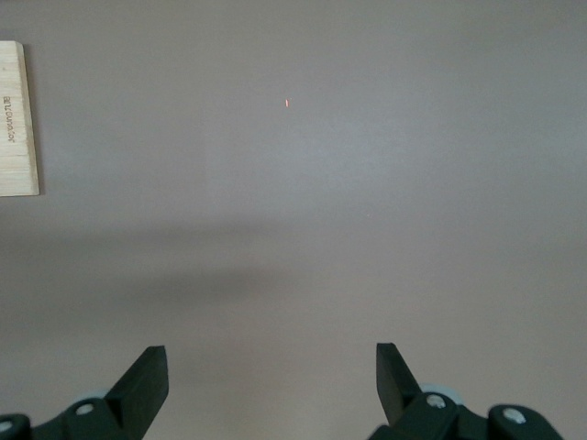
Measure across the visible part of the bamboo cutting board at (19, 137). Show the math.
Real size ≈ 23.7 cm
Endpoints: (19, 43), (19, 194)
Apparent size = 194 - 43 = 151 px
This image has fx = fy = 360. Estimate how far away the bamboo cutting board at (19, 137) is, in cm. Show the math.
Depth = focal length · real size / apparent size = 360 · 23.7 / 151 = 56.5 cm
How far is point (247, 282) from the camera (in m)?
0.61
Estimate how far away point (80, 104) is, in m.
0.57
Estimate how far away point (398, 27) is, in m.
0.58
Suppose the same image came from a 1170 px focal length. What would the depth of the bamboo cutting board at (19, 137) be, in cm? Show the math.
Depth = focal length · real size / apparent size = 1170 · 23.7 / 151 = 183.6 cm
